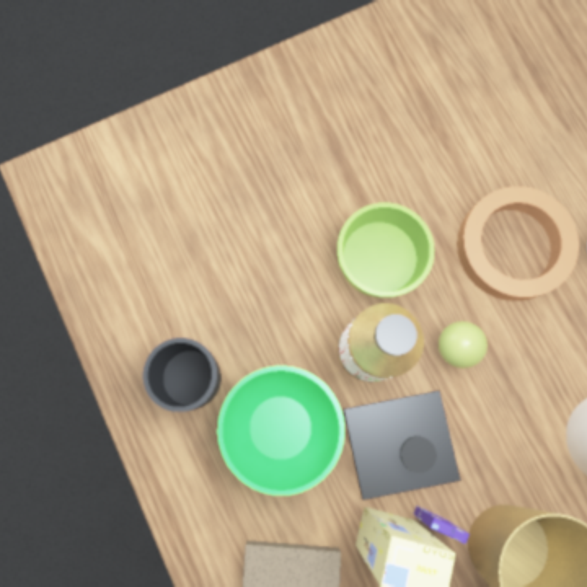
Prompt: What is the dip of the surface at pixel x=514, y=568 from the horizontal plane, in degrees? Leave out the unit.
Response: 0

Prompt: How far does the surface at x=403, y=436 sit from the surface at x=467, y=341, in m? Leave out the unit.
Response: 0.10

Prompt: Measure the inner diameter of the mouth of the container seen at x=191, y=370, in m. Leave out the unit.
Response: 0.05

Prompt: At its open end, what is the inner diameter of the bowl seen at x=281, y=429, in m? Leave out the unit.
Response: 0.10

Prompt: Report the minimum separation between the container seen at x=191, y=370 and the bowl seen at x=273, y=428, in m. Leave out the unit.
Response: 0.01

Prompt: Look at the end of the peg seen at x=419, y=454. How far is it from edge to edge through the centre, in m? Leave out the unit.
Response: 0.03

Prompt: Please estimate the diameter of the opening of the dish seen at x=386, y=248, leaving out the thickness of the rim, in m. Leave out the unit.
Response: 0.08

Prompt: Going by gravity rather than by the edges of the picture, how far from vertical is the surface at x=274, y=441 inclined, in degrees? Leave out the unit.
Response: 90

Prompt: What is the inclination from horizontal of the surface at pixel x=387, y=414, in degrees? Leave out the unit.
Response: 0

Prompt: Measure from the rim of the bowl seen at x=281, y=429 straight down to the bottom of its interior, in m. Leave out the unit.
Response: 0.04

